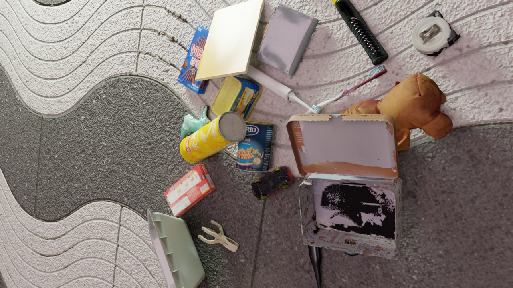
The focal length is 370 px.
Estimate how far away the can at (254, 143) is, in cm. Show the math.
Opposite edges: (257, 122), (251, 171)
True size ≈ 11.3 cm
Size in the image = sqrt((257 - 251)^2 + (171 - 122)^2) = 49 px
Distance from the camera = focal length * true size / size in the image = 370 * 11.3 / 49 = 85.3 cm
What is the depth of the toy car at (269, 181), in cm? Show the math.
Opposite edges: (252, 192), (290, 173)
True size ≈ 9.7 cm
Size in the image = sqrt((290 - 252)^2 + (192 - 173)^2) = 42 px
Distance from the camera = focal length * true size / size in the image = 370 * 9.7 / 42 = 85.5 cm
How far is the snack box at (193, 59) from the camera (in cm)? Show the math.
Opposite edges: (208, 29), (187, 87)
True size ≈ 15.8 cm
Size in the image = sqrt((208 - 187)^2 + (87 - 29)^2) = 62 px
Distance from the camera = focal length * true size / size in the image = 370 * 15.8 / 62 = 94.3 cm
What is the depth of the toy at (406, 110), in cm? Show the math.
Opposite edges: (342, 114), (420, 73)
True size ≈ 15.9 cm
Size in the image = sqrt((420 - 342)^2 + (114 - 73)^2) = 88 px
Distance from the camera = focal length * true size / size in the image = 370 * 15.9 / 88 = 66.9 cm
